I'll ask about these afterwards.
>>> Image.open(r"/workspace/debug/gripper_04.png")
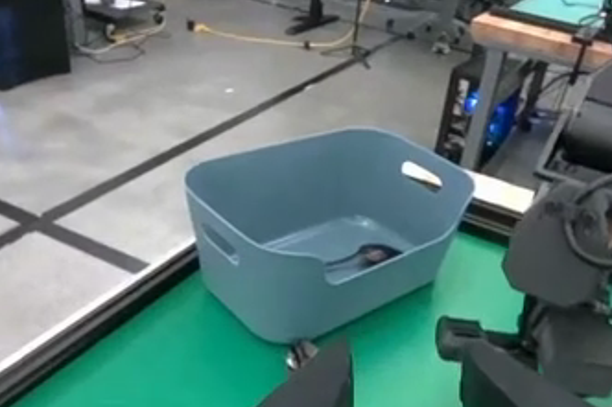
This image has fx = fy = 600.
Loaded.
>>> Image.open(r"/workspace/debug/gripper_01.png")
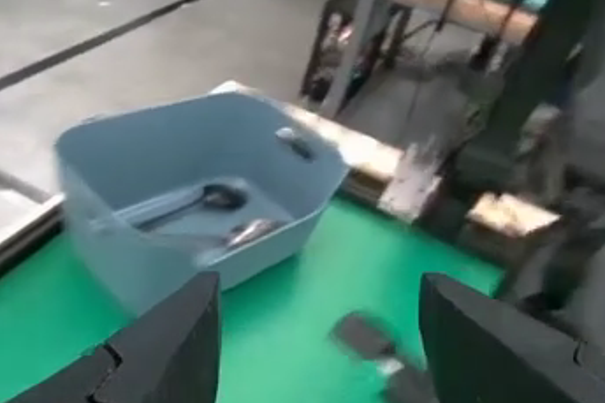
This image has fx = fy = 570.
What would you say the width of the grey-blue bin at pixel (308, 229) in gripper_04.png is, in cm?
27.9 centimetres
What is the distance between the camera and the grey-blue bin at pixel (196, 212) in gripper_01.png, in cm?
65.2 centimetres
